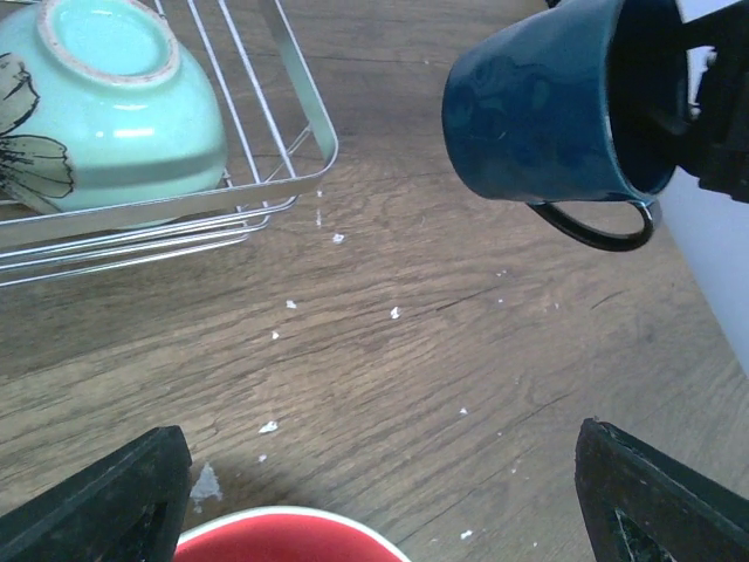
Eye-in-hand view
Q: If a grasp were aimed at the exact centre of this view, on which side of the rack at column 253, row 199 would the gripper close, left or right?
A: Right
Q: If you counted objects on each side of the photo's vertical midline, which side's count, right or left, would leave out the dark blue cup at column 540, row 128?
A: Left
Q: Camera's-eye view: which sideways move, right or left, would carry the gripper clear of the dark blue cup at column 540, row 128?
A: Left
